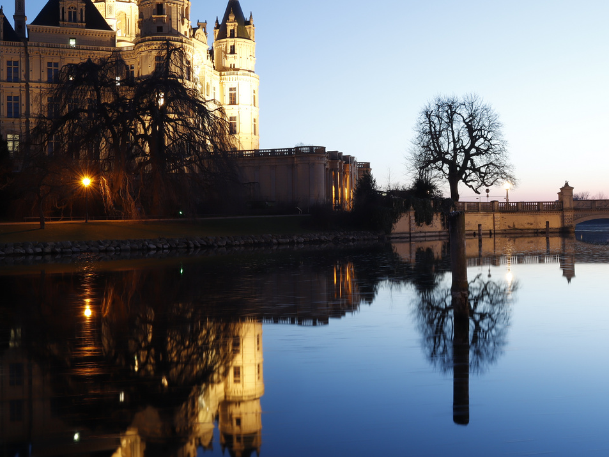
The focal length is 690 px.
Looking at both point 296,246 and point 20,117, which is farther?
point 20,117

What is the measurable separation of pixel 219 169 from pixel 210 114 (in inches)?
128

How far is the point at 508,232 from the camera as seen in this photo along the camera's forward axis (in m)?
74.1

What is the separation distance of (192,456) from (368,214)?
5212cm

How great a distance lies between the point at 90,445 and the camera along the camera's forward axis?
5.99m

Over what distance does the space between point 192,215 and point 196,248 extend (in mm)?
2978

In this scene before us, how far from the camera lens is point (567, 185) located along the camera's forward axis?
7452cm

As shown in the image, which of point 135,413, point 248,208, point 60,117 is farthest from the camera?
point 248,208

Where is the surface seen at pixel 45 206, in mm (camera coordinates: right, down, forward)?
(-15939, -1342, 42277)

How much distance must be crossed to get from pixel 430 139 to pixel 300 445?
62.2 m

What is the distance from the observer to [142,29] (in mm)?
66018

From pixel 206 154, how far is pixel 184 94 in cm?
353

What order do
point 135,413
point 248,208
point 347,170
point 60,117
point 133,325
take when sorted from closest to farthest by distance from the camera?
point 135,413 → point 133,325 → point 60,117 → point 248,208 → point 347,170

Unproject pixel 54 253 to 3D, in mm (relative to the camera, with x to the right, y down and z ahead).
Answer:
(-11978, 1190, 32973)

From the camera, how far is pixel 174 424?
261 inches

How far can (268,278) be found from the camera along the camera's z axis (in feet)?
71.0

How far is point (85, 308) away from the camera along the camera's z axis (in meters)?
14.6

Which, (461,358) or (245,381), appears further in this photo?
(461,358)

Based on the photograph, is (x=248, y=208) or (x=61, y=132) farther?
(x=248, y=208)

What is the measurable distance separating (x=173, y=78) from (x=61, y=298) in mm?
22896

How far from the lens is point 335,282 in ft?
68.8

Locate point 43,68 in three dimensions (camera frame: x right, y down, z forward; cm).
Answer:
(-2412, -1478, 6320)

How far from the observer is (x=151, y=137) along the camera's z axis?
118 ft
